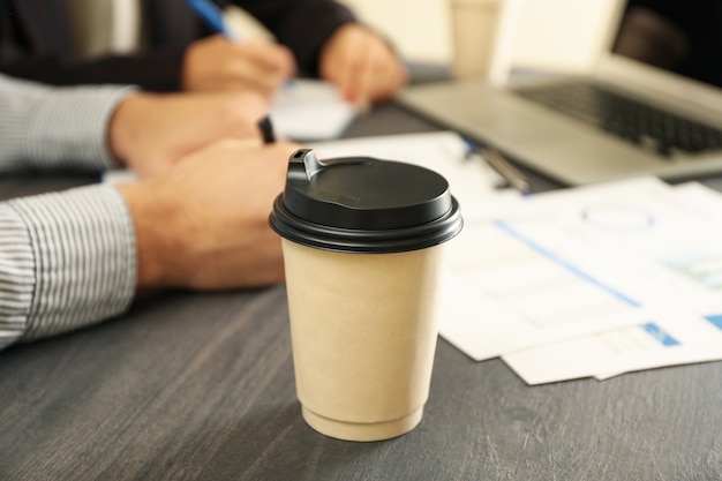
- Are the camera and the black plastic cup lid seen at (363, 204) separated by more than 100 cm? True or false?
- False
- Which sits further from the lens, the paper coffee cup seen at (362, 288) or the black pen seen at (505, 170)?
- The black pen is further.
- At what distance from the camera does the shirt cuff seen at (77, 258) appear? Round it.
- It's about 61 cm away.
